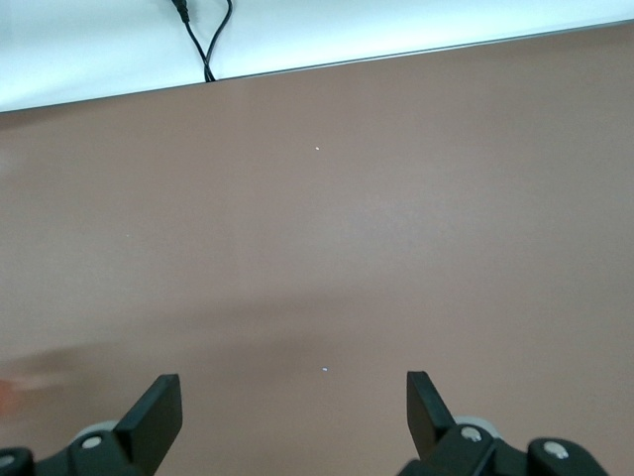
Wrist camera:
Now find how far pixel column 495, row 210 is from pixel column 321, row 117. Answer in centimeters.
31.0 centimeters.

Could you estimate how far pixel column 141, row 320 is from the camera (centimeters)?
61.8 centimeters.

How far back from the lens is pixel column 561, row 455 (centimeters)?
9.2 centimeters.

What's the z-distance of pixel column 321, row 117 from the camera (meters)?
0.614 meters.

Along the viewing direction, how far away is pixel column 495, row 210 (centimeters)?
59.2 centimeters.

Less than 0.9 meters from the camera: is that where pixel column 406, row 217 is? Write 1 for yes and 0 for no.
1

